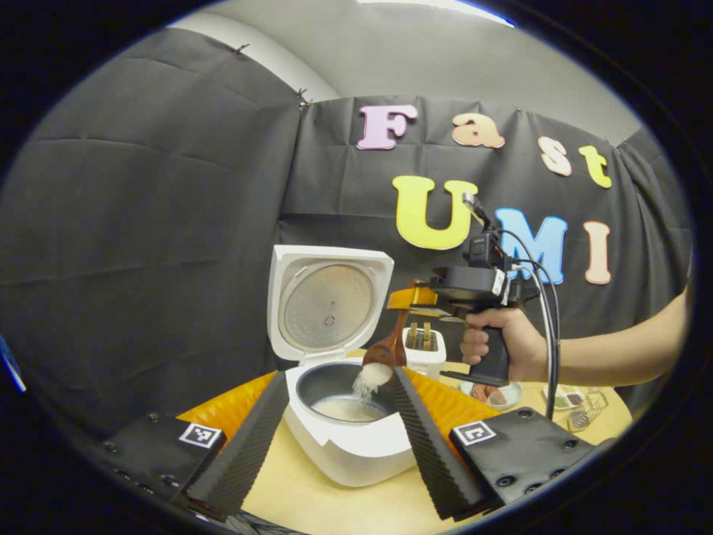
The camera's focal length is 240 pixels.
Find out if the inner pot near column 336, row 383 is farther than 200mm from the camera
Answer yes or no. yes
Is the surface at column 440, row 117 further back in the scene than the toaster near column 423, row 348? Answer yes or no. yes
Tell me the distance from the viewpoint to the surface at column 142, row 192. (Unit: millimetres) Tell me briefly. Roughly 453mm from the viewpoint.
